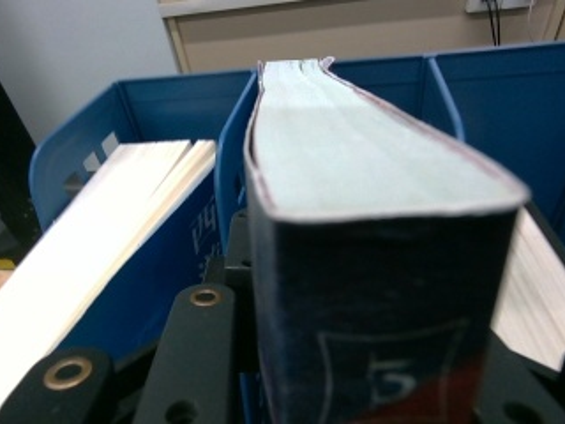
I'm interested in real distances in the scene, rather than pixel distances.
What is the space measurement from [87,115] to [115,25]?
1326mm

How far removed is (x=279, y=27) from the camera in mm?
1234

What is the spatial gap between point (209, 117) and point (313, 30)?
1.15 metres

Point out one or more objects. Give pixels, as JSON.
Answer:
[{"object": "book", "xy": [371, 186]}]

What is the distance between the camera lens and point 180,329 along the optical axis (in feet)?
0.21

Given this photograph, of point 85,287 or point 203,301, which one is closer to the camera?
point 203,301

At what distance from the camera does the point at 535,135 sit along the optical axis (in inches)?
7.74

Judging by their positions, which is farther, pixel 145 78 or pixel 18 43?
pixel 18 43

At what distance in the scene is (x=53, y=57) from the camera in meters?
1.36

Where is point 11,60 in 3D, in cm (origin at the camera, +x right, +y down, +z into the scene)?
(-101.5, -56.6, 137.5)

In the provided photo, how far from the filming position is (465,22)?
3.797 ft

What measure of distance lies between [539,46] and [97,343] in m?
0.22

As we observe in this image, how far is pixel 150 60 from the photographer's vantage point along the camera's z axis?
1346 millimetres

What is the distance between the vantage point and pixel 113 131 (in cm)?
20.8

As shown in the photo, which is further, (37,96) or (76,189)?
(37,96)

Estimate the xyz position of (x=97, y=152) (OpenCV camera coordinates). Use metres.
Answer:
(-0.096, -0.031, 0.195)

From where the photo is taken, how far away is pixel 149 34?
128.9cm

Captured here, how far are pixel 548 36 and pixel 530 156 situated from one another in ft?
4.12
